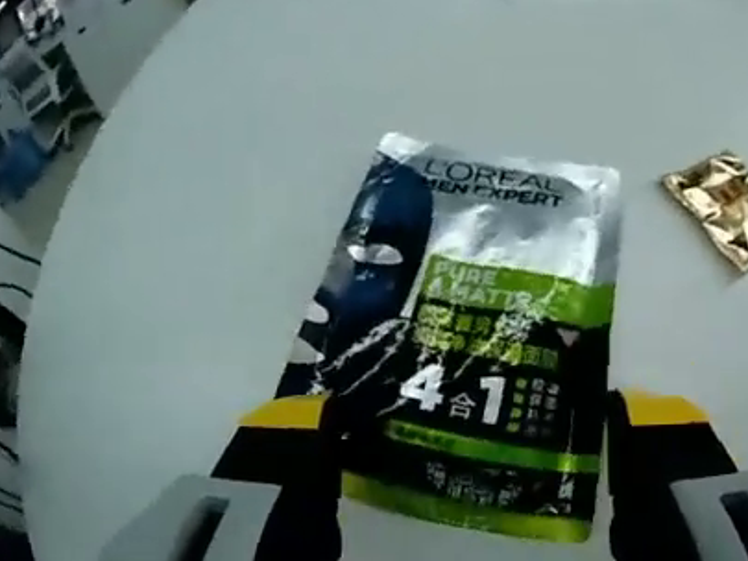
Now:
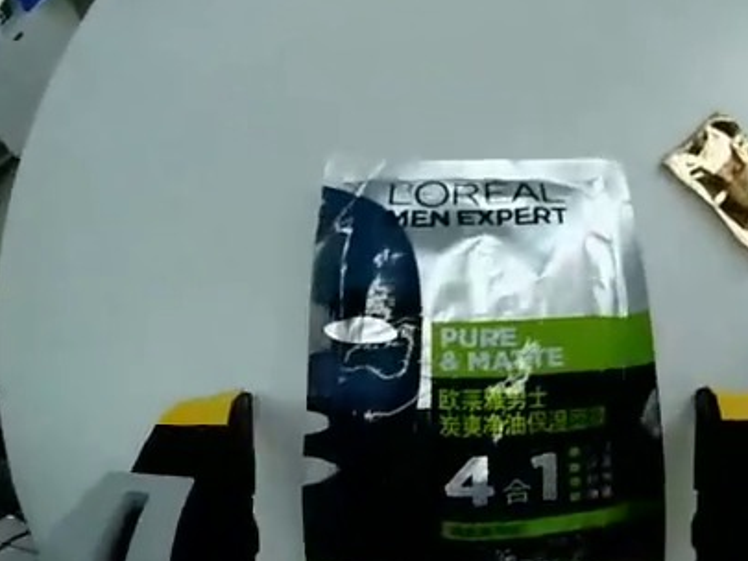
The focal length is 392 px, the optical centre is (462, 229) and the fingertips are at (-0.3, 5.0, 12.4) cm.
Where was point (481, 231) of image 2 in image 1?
[488, 202]
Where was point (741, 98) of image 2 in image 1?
out of view
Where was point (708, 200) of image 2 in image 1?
[698, 216]
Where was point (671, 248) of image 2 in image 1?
[654, 249]
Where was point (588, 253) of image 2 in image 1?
[571, 232]
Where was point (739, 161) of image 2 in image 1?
[736, 190]
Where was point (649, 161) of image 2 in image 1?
[648, 178]
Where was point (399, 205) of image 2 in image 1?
[432, 174]
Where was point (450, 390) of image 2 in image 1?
[429, 307]
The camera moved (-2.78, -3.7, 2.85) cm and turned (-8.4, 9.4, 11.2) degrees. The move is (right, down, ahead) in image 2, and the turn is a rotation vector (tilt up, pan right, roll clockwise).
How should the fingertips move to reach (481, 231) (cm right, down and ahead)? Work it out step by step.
Match in image 1: (488, 202)
Lens distortion: small
Without the rotation = (488, 202) rotated by (8.4, -9.4, -11.2) degrees = (412, 145)
Disparity in y = 145 - 231 = -86 px
Pixels from centre = 145 - 229 = -84 px
Depth = (focal length · move down - pixels from centre · move ahead) / disparity = (392 · (-3.7) - (-84) · 2.85) / (-86) = (-1450.4 - (-239.4)) / (-86) = -1211 / (-86) = 14.1 cm
Right of the camera = (x - centre x) · depth / focal length = (481 - 462) · 14.1 / 392 = 0.7 cm
Down from the camera = (y - centre y) · depth / focal length = (231 - 229) · 14.1 / 392 = 0.1 cm
Offset = (right, down, depth) - fingertips = (0.7, 0.1, 14.1) - (-0.3, 5.0, 12.4) = (1.0, -4.9, 1.7) cm
Between the fingers? no
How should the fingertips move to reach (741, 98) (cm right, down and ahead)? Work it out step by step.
Match in image 1: out of view, so can't triangulate
Estimated depth ≈ 17.6 cm
Right of the camera ≈ 16.3 cm
Down from the camera ≈ -7.6 cm
Offset = (right, down, depth) - fingertips = (16.3, -7.6, 17.6) - (-0.3, 5.0, 12.4) = (16.6, -12.6, 5.2) cm
Between the fingers? no
